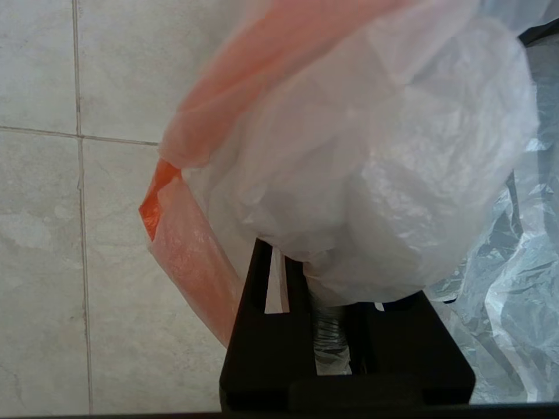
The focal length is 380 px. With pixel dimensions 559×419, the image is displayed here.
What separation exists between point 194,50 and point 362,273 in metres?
0.289

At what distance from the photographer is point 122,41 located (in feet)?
0.941

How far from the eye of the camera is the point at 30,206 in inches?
12.46

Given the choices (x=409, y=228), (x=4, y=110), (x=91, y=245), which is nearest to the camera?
(x=409, y=228)

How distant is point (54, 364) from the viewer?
0.390m

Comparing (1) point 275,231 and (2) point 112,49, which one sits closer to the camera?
(1) point 275,231

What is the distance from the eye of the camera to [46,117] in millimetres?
294

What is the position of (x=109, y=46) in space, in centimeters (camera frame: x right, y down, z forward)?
(-12.8, -12.3, 28.6)

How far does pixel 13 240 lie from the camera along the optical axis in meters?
0.324

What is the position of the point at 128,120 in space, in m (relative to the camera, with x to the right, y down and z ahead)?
(-0.122, -0.072, 0.309)

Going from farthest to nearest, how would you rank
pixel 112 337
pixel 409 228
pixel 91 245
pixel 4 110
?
pixel 112 337 > pixel 91 245 > pixel 4 110 > pixel 409 228

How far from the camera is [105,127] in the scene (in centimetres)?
30.6

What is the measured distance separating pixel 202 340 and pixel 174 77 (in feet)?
0.934

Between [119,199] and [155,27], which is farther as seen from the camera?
[119,199]

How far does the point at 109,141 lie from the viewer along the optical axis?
0.311m

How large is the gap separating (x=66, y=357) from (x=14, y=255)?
12.9 cm

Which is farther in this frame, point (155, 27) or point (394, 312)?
point (155, 27)

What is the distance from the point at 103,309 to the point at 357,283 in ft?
1.234

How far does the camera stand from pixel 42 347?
1.235ft

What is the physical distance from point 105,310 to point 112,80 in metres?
0.221

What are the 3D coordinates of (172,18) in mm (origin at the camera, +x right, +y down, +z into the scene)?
(-82, -145, 289)

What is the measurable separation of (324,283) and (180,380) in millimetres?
450

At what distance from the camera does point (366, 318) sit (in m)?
0.062
